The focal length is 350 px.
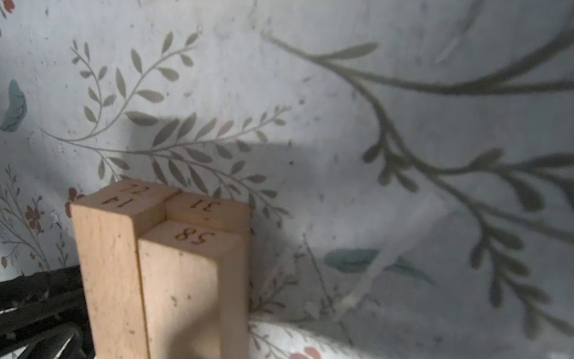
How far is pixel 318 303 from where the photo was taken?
10.4 centimetres

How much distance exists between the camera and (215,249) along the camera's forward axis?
8.2 cm

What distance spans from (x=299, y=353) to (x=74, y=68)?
0.118m

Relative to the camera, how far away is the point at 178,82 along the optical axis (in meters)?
0.100

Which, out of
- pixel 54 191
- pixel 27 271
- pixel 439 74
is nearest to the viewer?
pixel 439 74

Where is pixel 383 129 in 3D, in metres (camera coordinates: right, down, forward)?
(0.020, -0.010, 0.088)

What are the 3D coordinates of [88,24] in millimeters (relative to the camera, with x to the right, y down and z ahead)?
(-65, -48, 104)

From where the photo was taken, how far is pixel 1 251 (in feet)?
0.518

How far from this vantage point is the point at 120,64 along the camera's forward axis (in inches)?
4.11

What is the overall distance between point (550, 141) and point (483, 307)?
1.39 inches

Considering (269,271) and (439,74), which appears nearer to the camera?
(439,74)

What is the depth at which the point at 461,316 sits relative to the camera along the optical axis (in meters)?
0.094

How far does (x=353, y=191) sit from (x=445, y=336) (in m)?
0.040

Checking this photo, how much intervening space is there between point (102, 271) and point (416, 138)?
8.6 centimetres

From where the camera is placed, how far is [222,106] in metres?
0.098

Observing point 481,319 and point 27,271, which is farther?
point 27,271

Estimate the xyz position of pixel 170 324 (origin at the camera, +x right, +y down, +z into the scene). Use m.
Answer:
(-0.031, 0.036, 0.086)

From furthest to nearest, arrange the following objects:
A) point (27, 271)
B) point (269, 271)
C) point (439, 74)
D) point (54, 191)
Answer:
point (27, 271) → point (54, 191) → point (269, 271) → point (439, 74)

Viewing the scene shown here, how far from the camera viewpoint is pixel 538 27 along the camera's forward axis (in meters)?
0.078

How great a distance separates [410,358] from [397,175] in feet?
0.151

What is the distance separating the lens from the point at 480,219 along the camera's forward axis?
88 mm

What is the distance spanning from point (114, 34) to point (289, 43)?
5.7 centimetres
